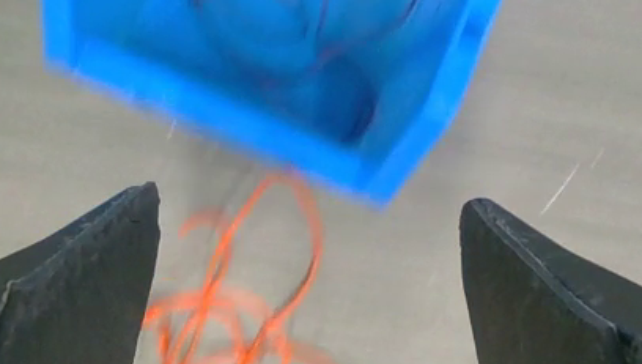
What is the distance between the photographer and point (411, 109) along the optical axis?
25.0 cm

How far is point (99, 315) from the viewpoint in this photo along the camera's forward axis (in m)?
0.11

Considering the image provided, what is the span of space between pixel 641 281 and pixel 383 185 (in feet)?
0.56

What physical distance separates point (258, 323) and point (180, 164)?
0.282ft

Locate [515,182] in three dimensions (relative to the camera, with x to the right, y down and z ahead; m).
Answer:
(0.099, 0.000, 0.347)

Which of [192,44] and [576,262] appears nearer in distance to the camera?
[576,262]

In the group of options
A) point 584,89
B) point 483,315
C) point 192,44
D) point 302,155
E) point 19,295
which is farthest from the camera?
point 584,89

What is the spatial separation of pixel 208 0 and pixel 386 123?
0.366 feet

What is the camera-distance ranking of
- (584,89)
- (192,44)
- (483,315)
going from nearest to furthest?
(483,315) < (192,44) < (584,89)

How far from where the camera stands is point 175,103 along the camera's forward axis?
276mm

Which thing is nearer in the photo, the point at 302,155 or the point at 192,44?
the point at 302,155

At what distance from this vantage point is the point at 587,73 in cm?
34.9

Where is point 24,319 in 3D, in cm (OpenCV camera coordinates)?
(-3.6, 1.7, 8.4)

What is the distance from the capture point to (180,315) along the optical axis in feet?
1.09

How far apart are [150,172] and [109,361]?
217 mm

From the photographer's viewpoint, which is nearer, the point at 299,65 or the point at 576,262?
the point at 576,262

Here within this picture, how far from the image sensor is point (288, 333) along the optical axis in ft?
1.11

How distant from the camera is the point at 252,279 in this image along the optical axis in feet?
1.10

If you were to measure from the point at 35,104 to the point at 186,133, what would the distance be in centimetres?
7.3

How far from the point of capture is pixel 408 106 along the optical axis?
0.26 meters

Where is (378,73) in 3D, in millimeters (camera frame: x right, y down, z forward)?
(28, -53, 331)

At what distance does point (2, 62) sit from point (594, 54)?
0.30 m

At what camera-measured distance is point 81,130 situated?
0.33 metres
